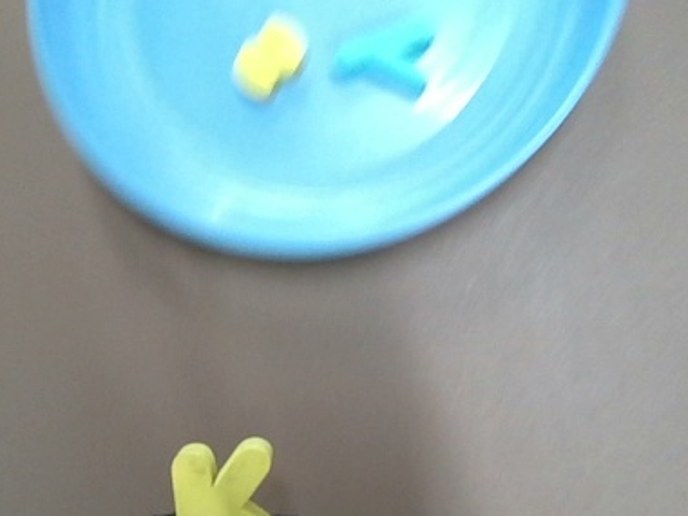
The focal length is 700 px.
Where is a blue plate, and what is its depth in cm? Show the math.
Location: (116, 156)
Endpoints: (33, 55), (605, 55)
Size in pixels = 605 - 33 = 572 px
True size ~ 18.5 cm
Depth = focal length * true size / size in pixels = 700 * 18.5 / 572 = 22.6 cm
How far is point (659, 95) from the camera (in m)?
0.23
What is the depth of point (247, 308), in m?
0.25
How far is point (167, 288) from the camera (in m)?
0.26
